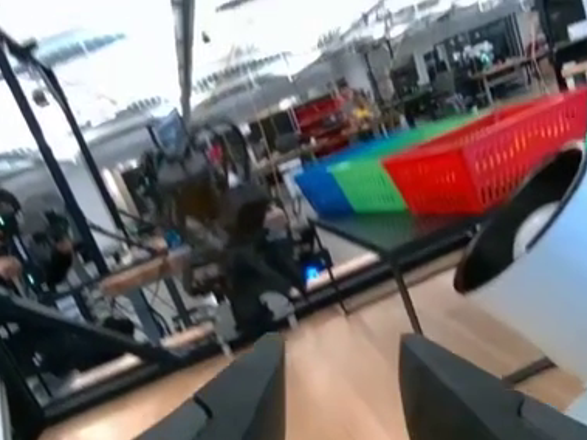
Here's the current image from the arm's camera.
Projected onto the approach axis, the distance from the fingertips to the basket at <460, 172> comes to 28.9 centimetres.
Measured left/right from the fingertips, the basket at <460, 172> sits 11.0 centimetres to the right.
